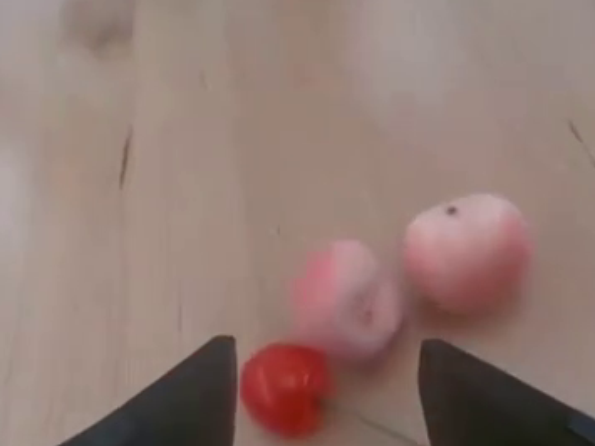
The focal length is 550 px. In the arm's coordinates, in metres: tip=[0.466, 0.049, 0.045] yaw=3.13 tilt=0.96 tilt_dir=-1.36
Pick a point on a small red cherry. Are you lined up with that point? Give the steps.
Small red cherry: at (285, 384)
Going straight down, the gripper lands at: (370, 441)
Error right in the picture ≈ -0.019 m
Error up in the picture ≈ 0.012 m
Picture right, in the arm's axes = (cos(yaw), sin(yaw)) = (cos(3.13), sin(3.13)) = (-1.000, 0.012)
Picture up, in the arm's axes = (-sin(yaw), cos(yaw)) = (-0.012, -1.000)
Move = error right * picture right + error up * picture up = -0.019 * (-1.000, 0.012) + 0.012 * (-0.012, -1.000) = (0.019, -0.012) m
Goal = tip + move = (0.466, 0.049) + (0.019, -0.012) = (0.485, 0.037) m
Length of the move = sqrt(0.019^2 + (-0.012)^2) = 0.022 m
Lined up (within 0.02 m)? 0.022 >= 0.02, so no
